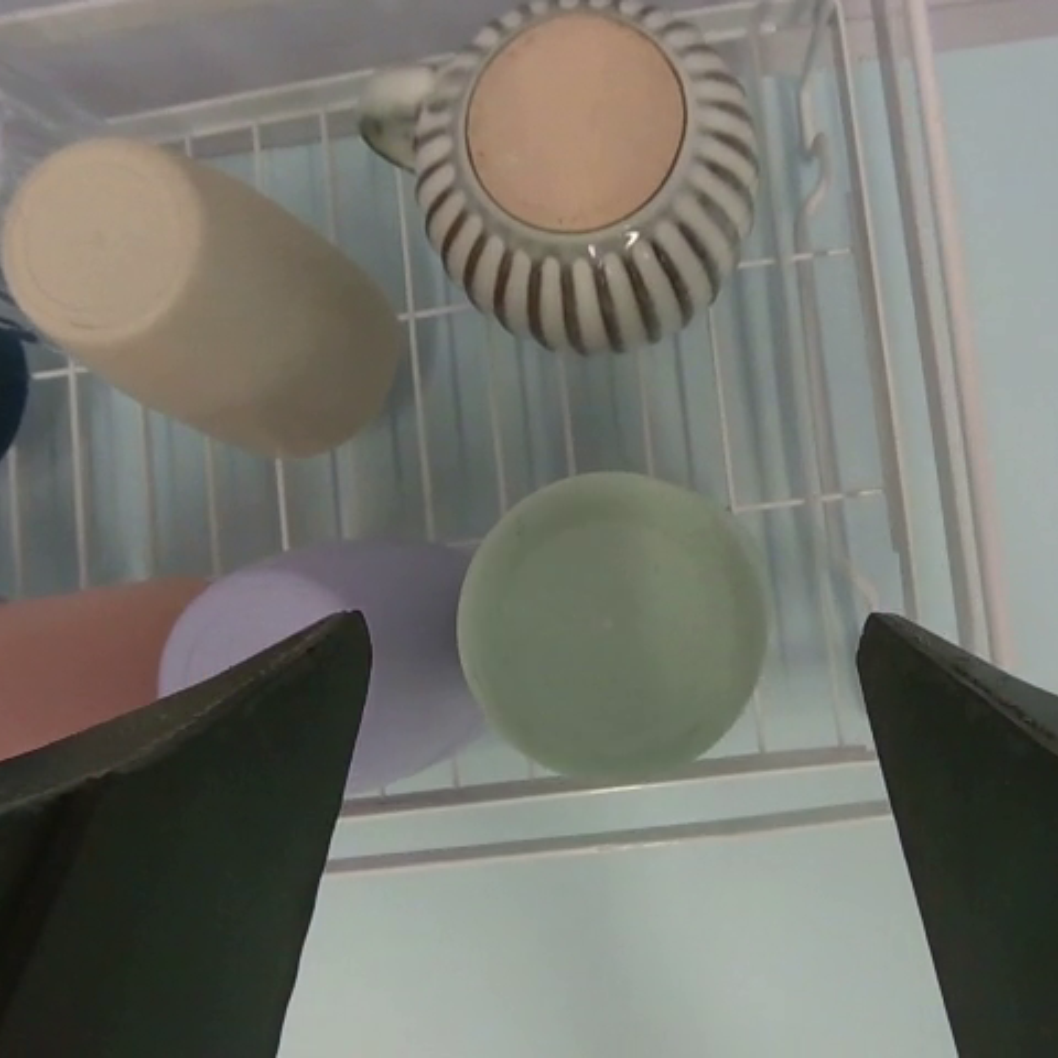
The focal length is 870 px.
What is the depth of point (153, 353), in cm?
21.0
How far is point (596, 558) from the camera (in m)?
0.167
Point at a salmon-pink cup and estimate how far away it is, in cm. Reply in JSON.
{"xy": [25, 673], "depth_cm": 19.8}
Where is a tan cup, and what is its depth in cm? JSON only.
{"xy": [201, 298], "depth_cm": 20.7}
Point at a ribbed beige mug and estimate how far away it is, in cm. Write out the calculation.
Pixel: (583, 166)
Endpoints: (441, 254), (730, 75)
Apparent size = √((730 − 441)² + (254 − 75)²) = 340 px
Real size ≈ 9.2 cm
Depth = focal length × real size ÷ apparent size = 870 × 9.2 ÷ 340 = 23.5 cm
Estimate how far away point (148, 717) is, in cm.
9.7
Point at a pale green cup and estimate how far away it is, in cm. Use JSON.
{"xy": [609, 563], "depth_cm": 16.7}
